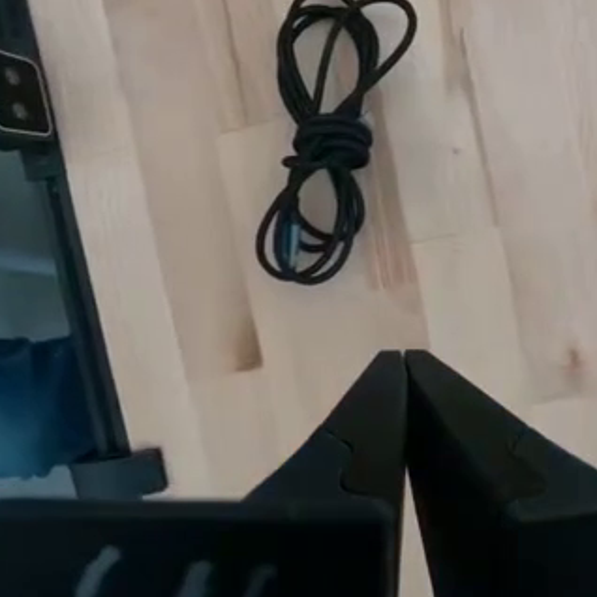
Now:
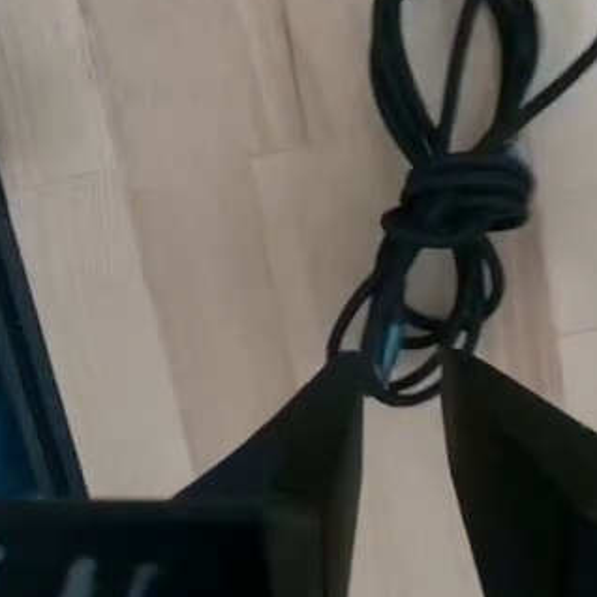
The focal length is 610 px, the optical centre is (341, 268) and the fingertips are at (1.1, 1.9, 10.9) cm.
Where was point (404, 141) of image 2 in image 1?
[294, 110]
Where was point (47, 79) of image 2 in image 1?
[92, 90]
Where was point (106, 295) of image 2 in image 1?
[125, 230]
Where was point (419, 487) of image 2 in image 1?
[326, 360]
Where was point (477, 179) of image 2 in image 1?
[336, 129]
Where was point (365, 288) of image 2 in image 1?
[275, 205]
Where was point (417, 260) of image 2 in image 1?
[305, 182]
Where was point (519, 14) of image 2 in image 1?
[364, 33]
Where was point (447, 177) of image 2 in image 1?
[317, 127]
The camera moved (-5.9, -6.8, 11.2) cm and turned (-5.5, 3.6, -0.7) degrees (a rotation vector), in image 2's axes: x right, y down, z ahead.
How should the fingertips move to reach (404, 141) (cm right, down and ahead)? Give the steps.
In image 1: (294, 110)
Lens distortion: small
Without the rotation = (294, 110) rotated by (5.5, -3.6, 0.7) degrees = (256, 44)
Disparity in x = 256 - 404 = -148 px
Pixels from centre = 256 - 341 = -85 px
Depth = (focal length × move right - pixels from centre × move ahead) / disparity = (610 × (-5.9) - (-85) × 11.2) / (-148) = (-3599 - (-952)) / (-148) = -2647 / (-148) = 17.9 cm
Right of the camera = (x - centre x) × depth / focal length = (404 - 341) × 17.9 / 610 = 1.8 cm
Down from the camera = (y - centre y) × depth / focal length = (141 - 268) × 17.9 / 610 = -3.7 cm
Offset = (right, down, depth) - fingertips = (1.8, -3.7, 17.9) - (1.1, 1.9, 10.9) = (0.7, -5.6, 7.0) cm
Between the fingers? no
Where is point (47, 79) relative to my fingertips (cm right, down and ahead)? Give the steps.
In image 1: (92, 90)
Lens distortion: small
Without the rotation = (92, 90) rotated by (5.5, -3.6, 0.7) degrees = (39, 15)
Disparity in y = 15 - 79 = -64 px
Pixels from centre = 15 - 268 = -253 px
Depth = (focal length × move down - pixels from centre × move ahead) / disparity = (610 × (-6.8) - (-253) × 11.2) / (-64) = (-4148 - (-2833.6)) / (-64) = -1314.4 / (-64) = 20.5 cm
Right of the camera = (x - centre x) × depth / focal length = (47 - 341) × 20.5 / 610 = -9.9 cm
Down from the camera = (y - centre y) × depth / focal length = (79 - 268) × 20.5 / 610 = -6.4 cm
Offset = (right, down, depth) - fingertips = (-9.9, -6.4, 20.5) - (1.1, 1.9, 10.9) = (-11.0, -8.3, 9.6) cm
Between the fingers? no
